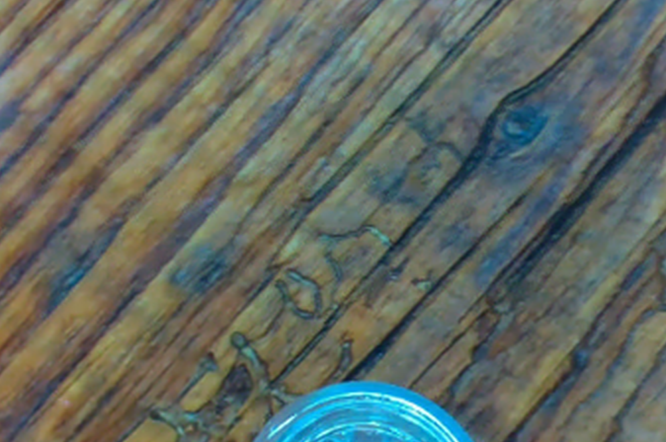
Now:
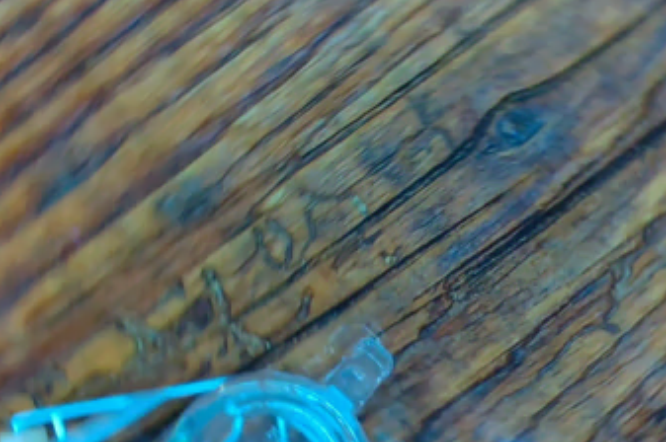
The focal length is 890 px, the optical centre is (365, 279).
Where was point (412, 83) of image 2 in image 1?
[406, 104]
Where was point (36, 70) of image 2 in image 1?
[23, 168]
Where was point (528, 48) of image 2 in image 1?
[515, 47]
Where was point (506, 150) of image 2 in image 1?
[517, 151]
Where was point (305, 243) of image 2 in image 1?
[332, 287]
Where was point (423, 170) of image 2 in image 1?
[437, 187]
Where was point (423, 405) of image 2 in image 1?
[495, 431]
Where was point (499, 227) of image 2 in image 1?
[528, 229]
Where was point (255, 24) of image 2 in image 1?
[238, 77]
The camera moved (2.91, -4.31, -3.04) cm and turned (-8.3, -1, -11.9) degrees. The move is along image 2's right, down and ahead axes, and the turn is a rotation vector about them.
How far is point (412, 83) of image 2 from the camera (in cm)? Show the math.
Match in image 1: (406, 104)
Lens distortion: small
Corrected for the turn = (406, 104) rotated by (8.3, 1, 11.9) degrees = (474, -20)
Parallax in y = -20 - 83 = -103 px
Pixels from centre = -20 - 279 = -299 px
Depth = (focal length * move down - pixels from centre * move ahead) / parallax = (890 * (-4.31) - (-299) * (-3.04)) / (-103) = (-3835.9 - 908.96) / (-103) = -4744.86 / (-103) = 46.1 cm
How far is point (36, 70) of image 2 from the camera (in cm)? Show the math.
Match in image 1: (23, 168)
Lens distortion: small
Corrected for the turn = (23, 168) rotated by (8.3, 1, 11.9) degrees = (74, -34)
Parallax in y = -34 - 70 = -104 px
Pixels from centre = -34 - 279 = -313 px
Depth = (focal length * move down - pixels from centre * move ahead) / parallax = (890 * (-4.31) - (-313) * (-3.04)) / (-104) = (-3835.9 - 951.52) / (-104) = -4787.42 / (-104) = 46.0 cm
